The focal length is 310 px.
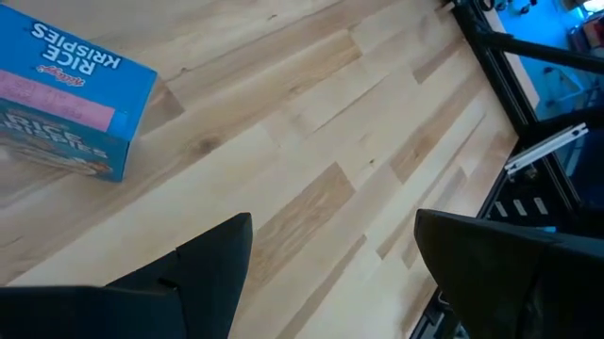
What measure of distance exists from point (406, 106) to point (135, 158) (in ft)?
1.254

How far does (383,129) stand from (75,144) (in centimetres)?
36.7

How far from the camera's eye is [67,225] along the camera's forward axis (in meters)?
0.228

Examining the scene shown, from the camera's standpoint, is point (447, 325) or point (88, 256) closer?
point (88, 256)

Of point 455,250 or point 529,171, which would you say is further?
point 529,171

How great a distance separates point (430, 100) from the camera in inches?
20.32

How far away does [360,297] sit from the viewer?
1.204 feet

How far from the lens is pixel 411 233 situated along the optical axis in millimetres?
434

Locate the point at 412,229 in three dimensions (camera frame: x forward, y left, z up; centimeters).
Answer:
(43.8, -15.5, -8.1)

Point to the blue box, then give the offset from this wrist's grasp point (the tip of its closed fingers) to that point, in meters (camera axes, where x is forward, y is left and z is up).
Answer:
[66, 104], offset (0.019, 0.112, 0.048)

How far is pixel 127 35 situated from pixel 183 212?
16.7cm

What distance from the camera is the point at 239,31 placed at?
33.4 cm

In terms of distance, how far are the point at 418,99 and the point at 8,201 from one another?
0.504 m

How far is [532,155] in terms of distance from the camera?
0.604 metres

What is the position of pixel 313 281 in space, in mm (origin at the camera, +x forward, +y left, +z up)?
(336, -10, -119)

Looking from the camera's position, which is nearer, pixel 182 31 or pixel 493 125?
pixel 182 31

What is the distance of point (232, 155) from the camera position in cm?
30.9

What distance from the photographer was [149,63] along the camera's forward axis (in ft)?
0.914
